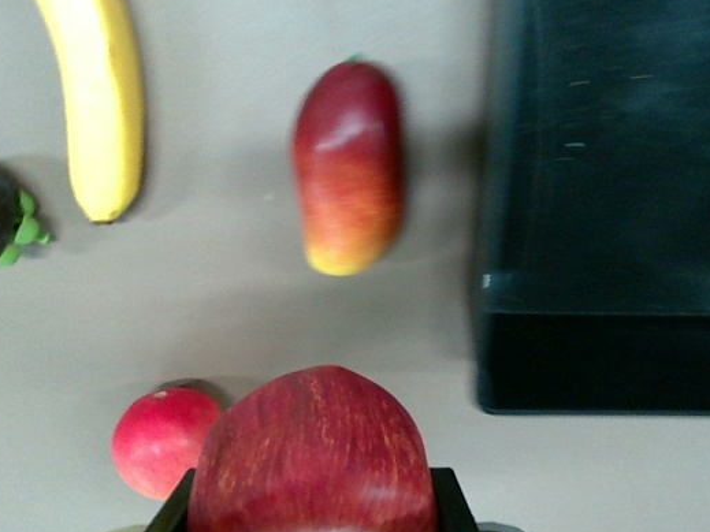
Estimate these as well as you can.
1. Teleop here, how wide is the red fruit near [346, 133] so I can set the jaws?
~5.7 cm
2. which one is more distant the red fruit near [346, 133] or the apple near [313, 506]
the red fruit
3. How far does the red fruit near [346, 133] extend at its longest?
~11.5 cm
